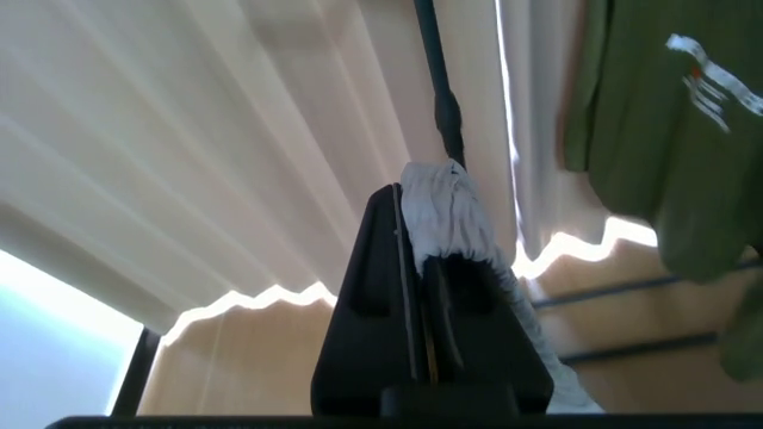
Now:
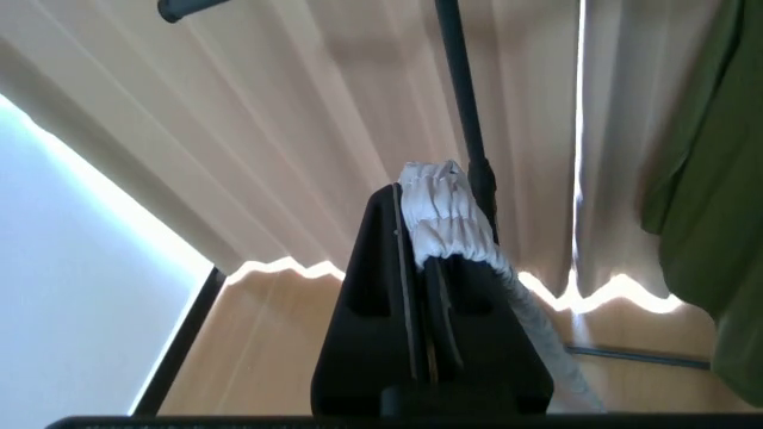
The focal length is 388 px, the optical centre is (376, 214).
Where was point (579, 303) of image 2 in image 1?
[530, 267]
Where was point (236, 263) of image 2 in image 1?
[170, 318]
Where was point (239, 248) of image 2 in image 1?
[172, 298]
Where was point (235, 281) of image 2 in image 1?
[173, 340]
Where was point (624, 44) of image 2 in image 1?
out of view
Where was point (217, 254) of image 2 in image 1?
[145, 312]
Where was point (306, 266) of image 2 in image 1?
[254, 295]
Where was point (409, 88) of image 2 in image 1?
[346, 70]
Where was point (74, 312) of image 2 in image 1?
out of view
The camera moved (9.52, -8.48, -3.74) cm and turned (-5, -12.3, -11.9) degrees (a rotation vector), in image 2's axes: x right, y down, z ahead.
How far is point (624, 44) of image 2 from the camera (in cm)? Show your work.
In image 1: out of view, so can't triangulate
Depth ~ 54.2 cm
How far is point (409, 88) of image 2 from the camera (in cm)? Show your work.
In image 1: (346, 70)
Lens distortion: small
Corrected for the turn = (346, 70) rotated by (5, 12.3, 11.9) degrees = (465, 33)
Disparity in x = 465 - 409 = 56 px
Pixels from centre = 465 - 376 = 89 px
Depth = (focal length * move right - pixels from centre * move ahead) / disparity = (388 * 9.52 - 89 * (-3.74)) / 56 = (3693.76 - (-332.86)) / 56 = 4026.62 / 56 = 71.9 cm
